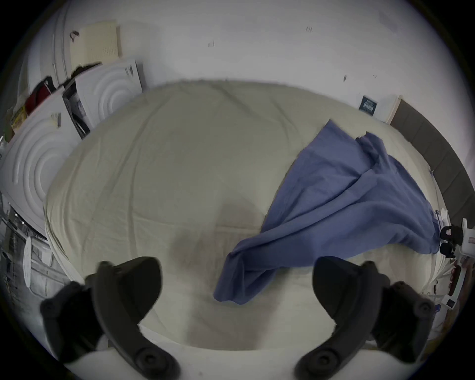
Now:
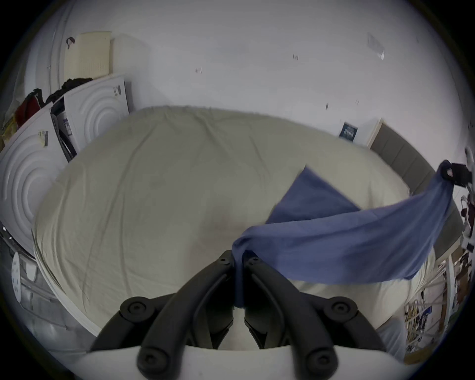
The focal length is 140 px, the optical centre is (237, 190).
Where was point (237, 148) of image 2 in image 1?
[257, 105]
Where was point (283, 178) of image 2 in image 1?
[307, 129]
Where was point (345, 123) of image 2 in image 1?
[364, 97]
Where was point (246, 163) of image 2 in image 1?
[267, 115]
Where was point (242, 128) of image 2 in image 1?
[261, 92]
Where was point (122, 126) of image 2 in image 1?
[137, 100]
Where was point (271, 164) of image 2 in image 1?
[294, 118]
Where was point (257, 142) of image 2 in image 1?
[277, 102]
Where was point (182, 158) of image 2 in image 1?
[202, 112]
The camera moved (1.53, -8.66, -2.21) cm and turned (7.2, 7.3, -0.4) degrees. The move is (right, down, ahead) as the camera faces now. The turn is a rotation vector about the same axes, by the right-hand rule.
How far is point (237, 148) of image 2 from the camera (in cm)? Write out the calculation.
Same point in image 1: (257, 105)
Lens distortion: too large to triangulate
Depth by eye ≈ 47.7 cm
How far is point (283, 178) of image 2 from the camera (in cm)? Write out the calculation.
Same point in image 1: (307, 129)
Lens distortion: too large to triangulate
Depth by eye ≈ 39.5 cm
